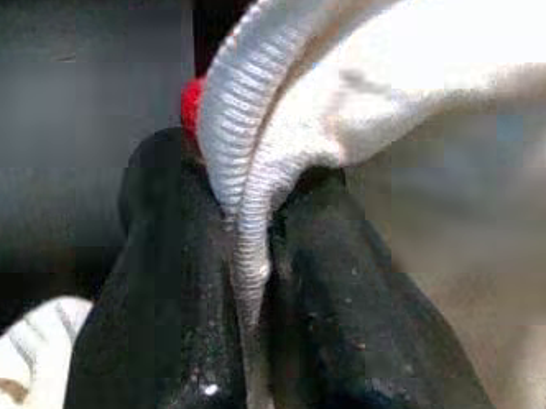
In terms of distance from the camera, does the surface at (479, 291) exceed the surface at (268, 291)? Yes
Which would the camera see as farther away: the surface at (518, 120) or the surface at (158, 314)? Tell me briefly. The surface at (518, 120), I'd say.
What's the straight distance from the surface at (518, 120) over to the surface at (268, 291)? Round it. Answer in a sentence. It comes to 4 centimetres.
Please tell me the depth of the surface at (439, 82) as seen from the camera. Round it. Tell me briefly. 8 centimetres, roughly.
